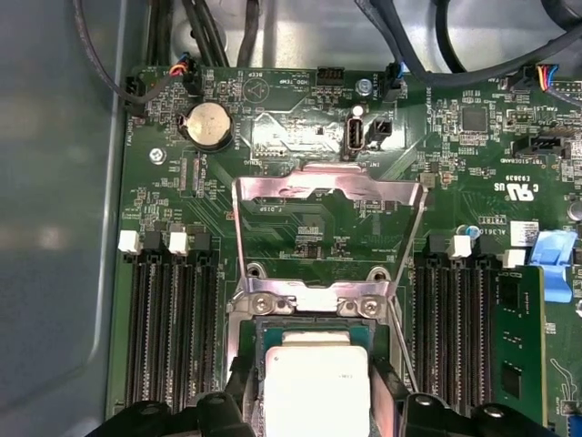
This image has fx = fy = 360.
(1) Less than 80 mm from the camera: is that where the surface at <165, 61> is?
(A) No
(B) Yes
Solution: (A)
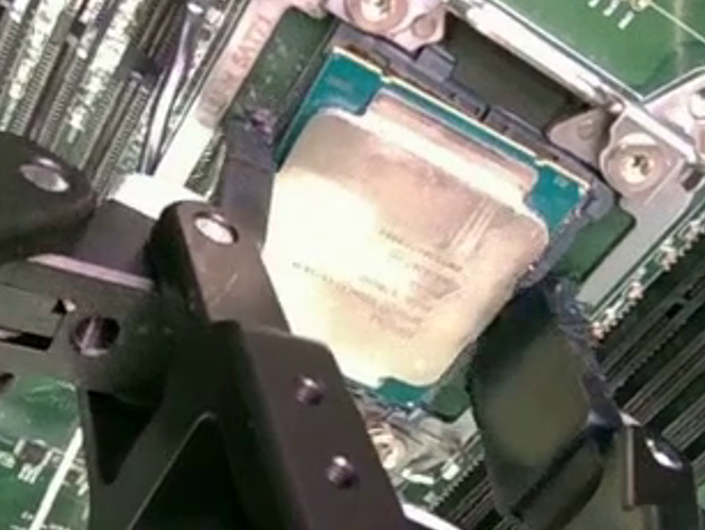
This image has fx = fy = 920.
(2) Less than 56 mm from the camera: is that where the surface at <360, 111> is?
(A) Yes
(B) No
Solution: (B)
